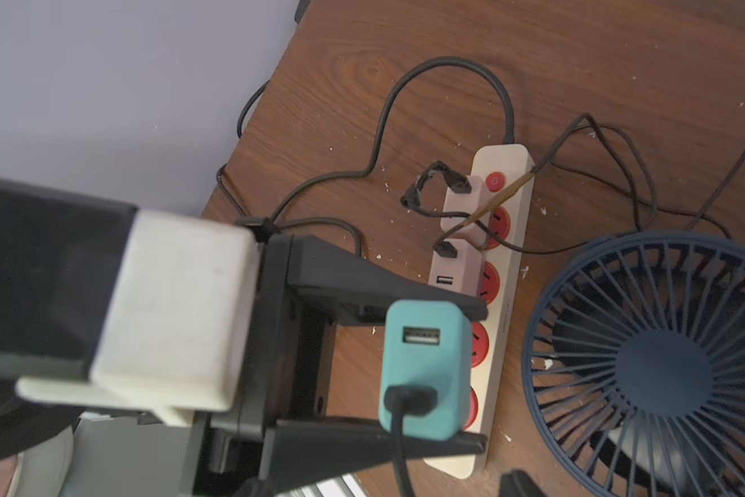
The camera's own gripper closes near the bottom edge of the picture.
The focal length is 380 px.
1. How far should the end effector advance along its axis to be level with the cream power strip at (500, 266)?
20.0 centimetres.
2. Can you confirm the cream power strip at (500, 266) lies to the right of the end effector?
Yes.
